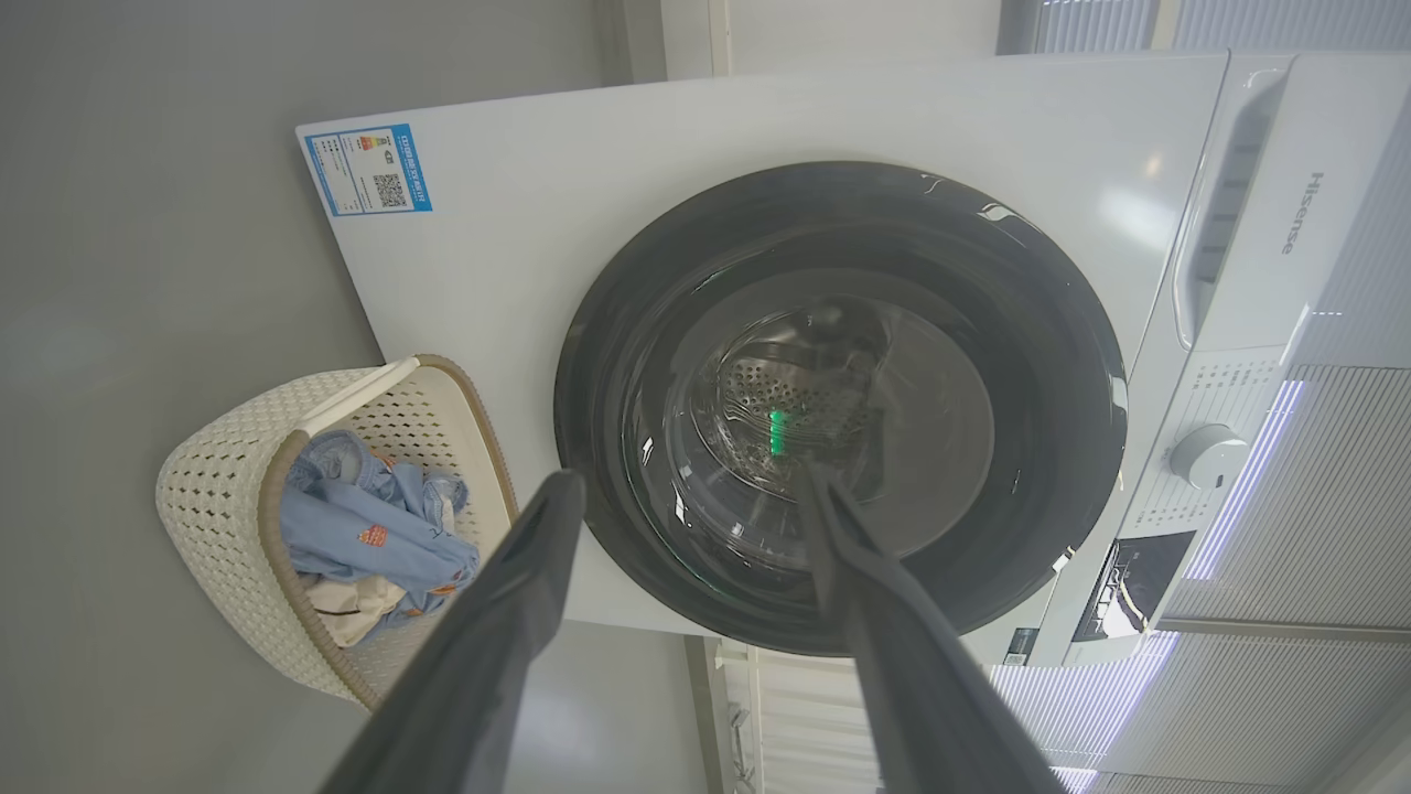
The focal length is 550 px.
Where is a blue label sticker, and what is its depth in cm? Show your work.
Position in the image: (365, 158)
Edge pixels: (362, 130), (373, 213)
Size in the image = √((373 − 362)² + (213 − 130)²) = 84 px
Real size ≈ 6.5 cm
Depth = focal length × real size ÷ size in the image = 550 × 6.5 ÷ 84 = 42.6 cm
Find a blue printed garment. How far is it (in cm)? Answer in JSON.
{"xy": [365, 511], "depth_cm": 43.5}
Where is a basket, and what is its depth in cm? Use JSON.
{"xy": [404, 404], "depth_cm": 50.7}
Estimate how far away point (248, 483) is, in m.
0.33
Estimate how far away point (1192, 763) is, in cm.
139.6
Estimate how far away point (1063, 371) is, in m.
0.38
